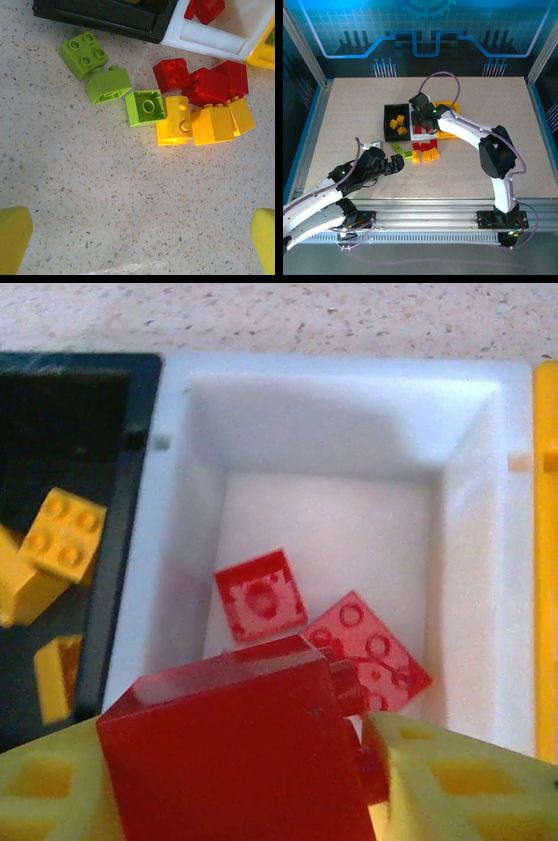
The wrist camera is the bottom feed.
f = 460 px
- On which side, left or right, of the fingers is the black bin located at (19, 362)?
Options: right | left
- left
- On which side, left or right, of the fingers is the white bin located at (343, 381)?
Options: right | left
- right
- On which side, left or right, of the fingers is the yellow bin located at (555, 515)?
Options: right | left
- right
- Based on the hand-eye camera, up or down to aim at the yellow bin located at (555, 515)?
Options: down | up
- up
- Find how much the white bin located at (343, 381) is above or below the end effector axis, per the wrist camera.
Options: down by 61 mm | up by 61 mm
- up by 61 mm
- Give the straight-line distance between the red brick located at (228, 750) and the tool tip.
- 22 mm
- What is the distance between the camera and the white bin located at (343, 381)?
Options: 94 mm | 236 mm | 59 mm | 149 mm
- 149 mm
